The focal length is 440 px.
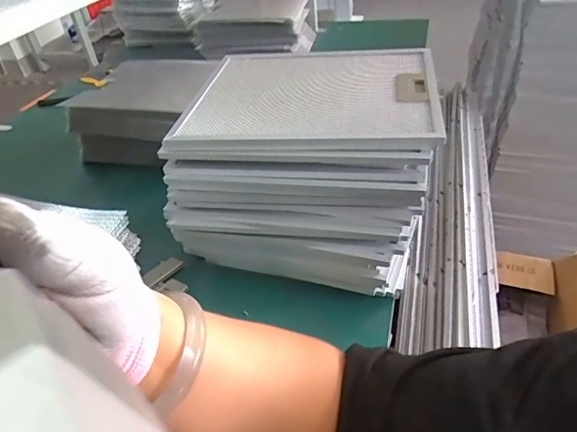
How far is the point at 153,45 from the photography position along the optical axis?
1800 mm

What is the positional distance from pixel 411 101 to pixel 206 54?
1.15m

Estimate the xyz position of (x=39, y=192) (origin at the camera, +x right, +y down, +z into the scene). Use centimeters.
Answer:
(-61.1, -5.7, 109.0)

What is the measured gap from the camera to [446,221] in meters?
1.05

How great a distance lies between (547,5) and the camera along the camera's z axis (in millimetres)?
1118

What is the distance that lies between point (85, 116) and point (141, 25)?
0.99 metres

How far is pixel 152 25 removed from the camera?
1738 mm

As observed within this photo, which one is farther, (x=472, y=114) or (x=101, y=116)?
(x=472, y=114)

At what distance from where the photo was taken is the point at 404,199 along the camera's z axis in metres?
0.53

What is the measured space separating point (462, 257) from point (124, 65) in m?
0.95

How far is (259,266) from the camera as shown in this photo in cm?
72.7

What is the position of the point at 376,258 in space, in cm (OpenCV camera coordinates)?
(11.7, 5.7, 59.4)

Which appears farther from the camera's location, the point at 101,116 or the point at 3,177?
the point at 3,177

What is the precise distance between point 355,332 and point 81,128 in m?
0.74

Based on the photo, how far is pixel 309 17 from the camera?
5.435 ft

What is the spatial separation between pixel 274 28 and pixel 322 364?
130.8 centimetres

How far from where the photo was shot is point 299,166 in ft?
1.78

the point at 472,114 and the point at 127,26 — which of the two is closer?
the point at 472,114

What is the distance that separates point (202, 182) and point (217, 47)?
1035 mm

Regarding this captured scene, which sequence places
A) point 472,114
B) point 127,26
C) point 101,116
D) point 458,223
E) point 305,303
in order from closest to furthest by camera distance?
point 305,303 < point 101,116 < point 458,223 < point 472,114 < point 127,26

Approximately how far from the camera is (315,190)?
21.90 inches

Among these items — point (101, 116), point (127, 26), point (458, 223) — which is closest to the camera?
point (101, 116)

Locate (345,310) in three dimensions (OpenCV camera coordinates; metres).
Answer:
(0.086, 0.143, 0.668)
